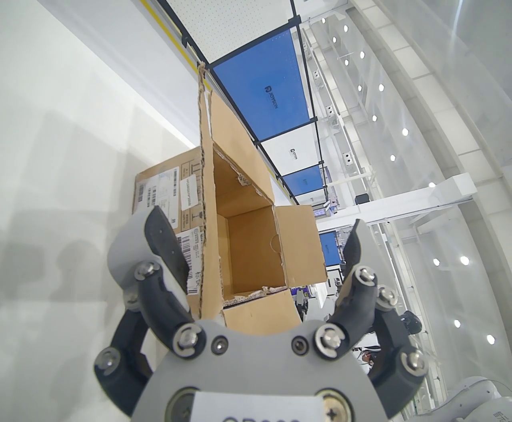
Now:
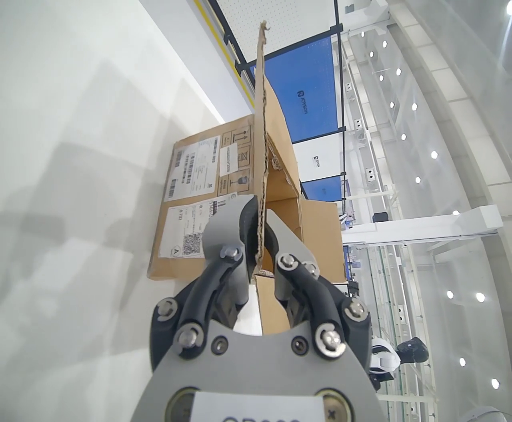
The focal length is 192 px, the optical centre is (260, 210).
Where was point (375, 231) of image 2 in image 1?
[358, 213]
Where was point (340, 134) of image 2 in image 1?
[312, 124]
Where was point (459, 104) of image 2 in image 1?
[423, 81]
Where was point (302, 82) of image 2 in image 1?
[268, 78]
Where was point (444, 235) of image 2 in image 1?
[423, 208]
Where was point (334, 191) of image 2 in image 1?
[315, 180]
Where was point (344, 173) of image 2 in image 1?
[321, 162]
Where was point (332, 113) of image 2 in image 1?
[302, 104]
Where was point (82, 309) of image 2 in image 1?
[67, 368]
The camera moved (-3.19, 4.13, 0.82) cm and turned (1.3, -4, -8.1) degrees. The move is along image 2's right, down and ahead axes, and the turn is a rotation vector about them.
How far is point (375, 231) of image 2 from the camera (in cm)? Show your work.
In image 1: (358, 213)
Lens distortion: small
Without the rotation = (358, 213) rotated by (-1.3, 4, 8.1) degrees = (374, 233)
Parallax in y = 233 − 231 = 2 px, too small to triangulate
Depth by eye ≈ 600.1 cm
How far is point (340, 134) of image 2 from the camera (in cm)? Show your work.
In image 1: (312, 124)
Lens distortion: small
Without the rotation = (312, 124) rotated by (-1.3, 4, 8.1) degrees = (338, 136)
Parallax in x = 338 − 340 = -2 px, too small to triangulate
Depth by eye ≈ 306.9 cm
